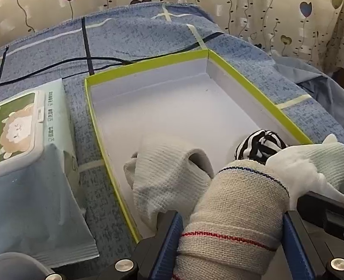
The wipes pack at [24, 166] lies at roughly 0.134 meters from the camera.
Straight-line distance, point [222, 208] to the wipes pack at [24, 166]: 0.119 meters.
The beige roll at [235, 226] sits 0.097 meters from the camera.
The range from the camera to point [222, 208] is 0.105 meters.
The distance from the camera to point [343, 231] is 0.096 meters.
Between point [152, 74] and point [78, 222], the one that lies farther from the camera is point [152, 74].
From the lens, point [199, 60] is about 0.292 meters away.
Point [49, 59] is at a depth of 0.354 meters.
